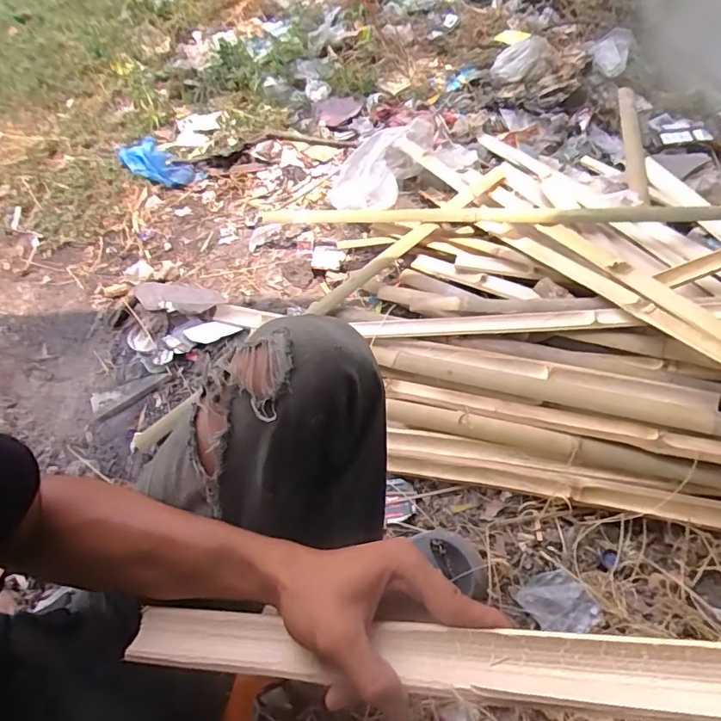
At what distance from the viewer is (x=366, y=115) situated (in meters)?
1.38

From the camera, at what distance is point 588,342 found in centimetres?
82.0

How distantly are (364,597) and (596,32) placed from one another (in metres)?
1.88

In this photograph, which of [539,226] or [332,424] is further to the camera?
[539,226]

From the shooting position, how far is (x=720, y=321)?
2.454ft

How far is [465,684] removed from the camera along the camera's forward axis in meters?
0.28

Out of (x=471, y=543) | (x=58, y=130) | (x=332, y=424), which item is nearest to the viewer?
(x=332, y=424)

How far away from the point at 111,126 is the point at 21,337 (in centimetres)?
71.7

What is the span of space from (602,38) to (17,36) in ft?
6.33

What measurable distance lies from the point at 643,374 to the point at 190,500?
0.68 metres

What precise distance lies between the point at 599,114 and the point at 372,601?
1473 millimetres

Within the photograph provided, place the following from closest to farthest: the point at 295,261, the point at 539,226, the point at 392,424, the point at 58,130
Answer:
1. the point at 392,424
2. the point at 539,226
3. the point at 295,261
4. the point at 58,130

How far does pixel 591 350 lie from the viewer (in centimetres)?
81.2

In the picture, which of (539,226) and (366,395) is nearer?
(366,395)

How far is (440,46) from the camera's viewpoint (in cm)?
152.1

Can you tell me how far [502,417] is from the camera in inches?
31.71

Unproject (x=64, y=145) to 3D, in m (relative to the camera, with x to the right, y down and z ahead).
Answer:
(-0.794, -0.577, 1.345)

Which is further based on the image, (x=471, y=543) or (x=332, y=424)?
(x=471, y=543)

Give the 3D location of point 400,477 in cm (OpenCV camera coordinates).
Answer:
(6.5, 19.0, 81.6)

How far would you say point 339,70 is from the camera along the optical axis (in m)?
1.45

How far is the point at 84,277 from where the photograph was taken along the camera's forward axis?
112.1cm

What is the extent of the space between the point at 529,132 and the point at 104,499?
136.4 cm

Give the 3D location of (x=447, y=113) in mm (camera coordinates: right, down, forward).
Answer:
(245, -693, 1402)
